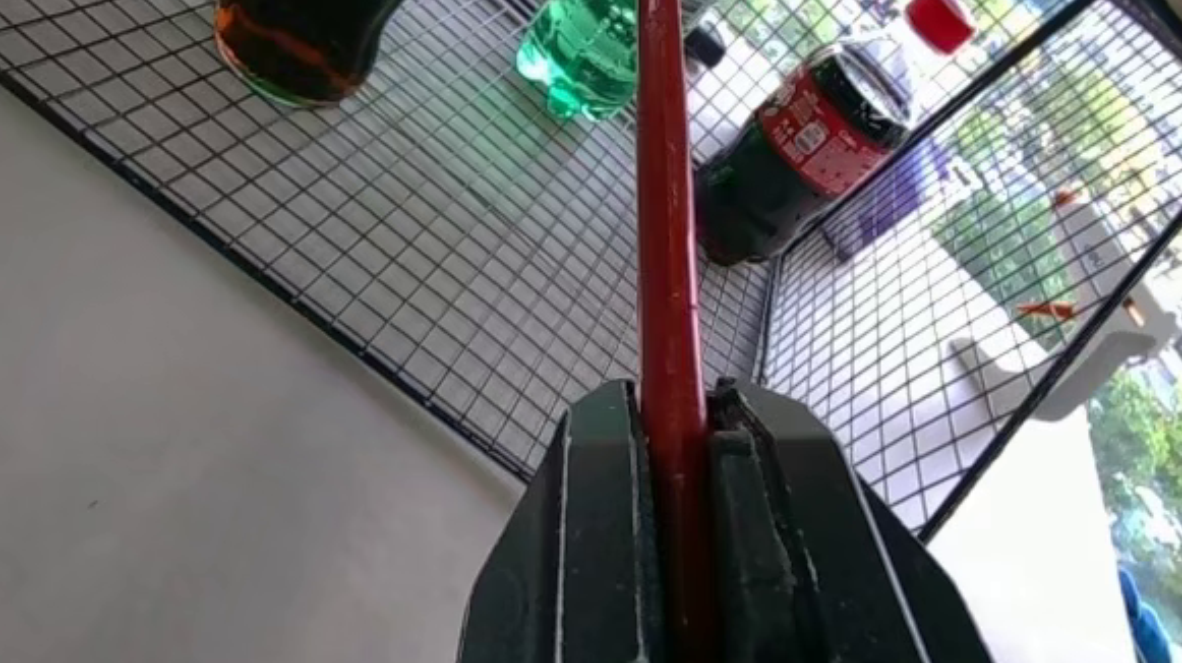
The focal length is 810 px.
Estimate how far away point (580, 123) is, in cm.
40.3
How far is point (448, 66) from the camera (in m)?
0.36
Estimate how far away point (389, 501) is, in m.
0.22
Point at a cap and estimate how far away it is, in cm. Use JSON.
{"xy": [936, 17], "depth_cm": 33.3}
